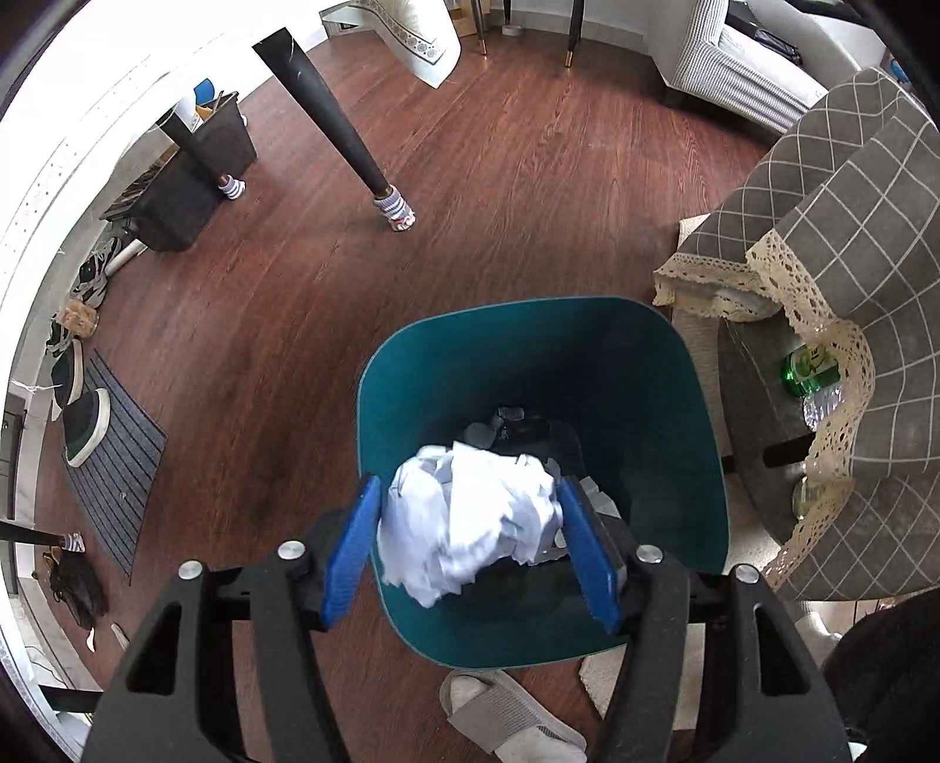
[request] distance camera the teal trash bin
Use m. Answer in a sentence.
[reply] The teal trash bin appears at a camera distance of 0.299m.
